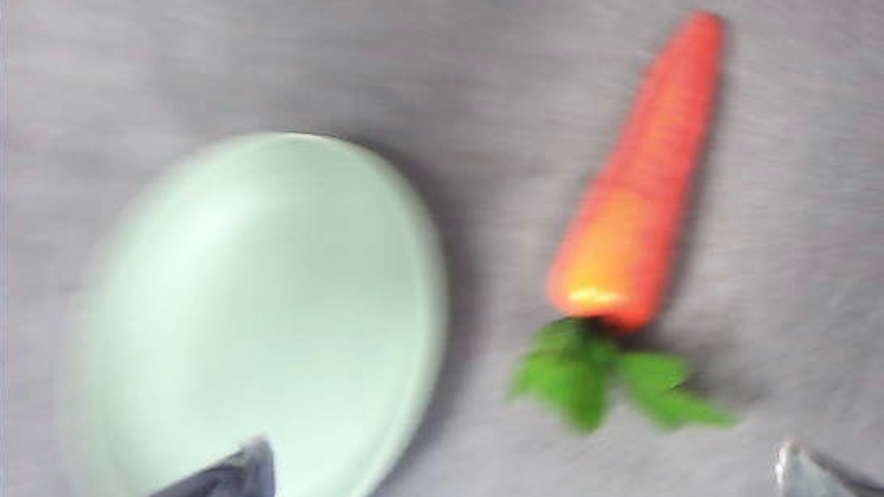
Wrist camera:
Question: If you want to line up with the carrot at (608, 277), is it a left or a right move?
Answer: right

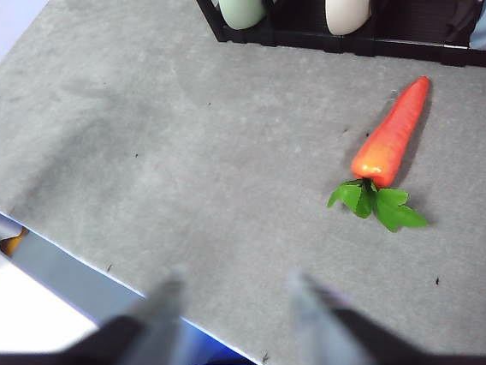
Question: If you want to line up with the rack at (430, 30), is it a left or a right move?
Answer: right

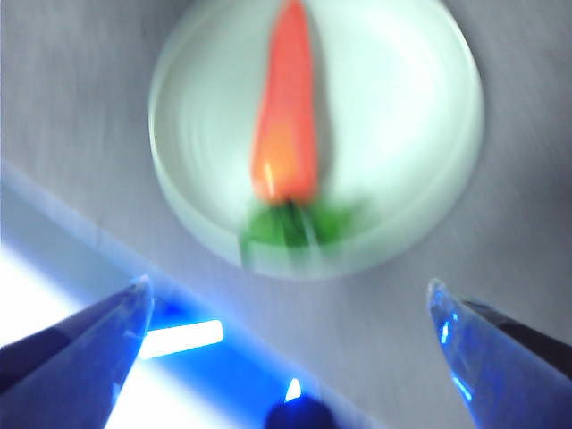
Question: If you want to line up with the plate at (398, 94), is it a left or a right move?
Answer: right

